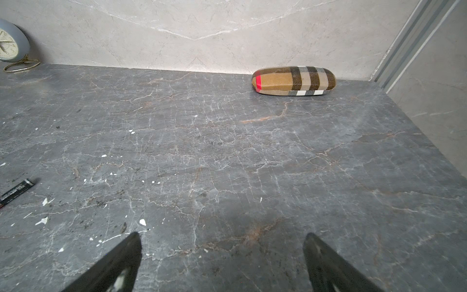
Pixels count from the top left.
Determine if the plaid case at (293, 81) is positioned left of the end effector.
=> no
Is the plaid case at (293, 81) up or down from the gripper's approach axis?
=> up
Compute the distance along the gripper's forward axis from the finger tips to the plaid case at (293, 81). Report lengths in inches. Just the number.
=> 11
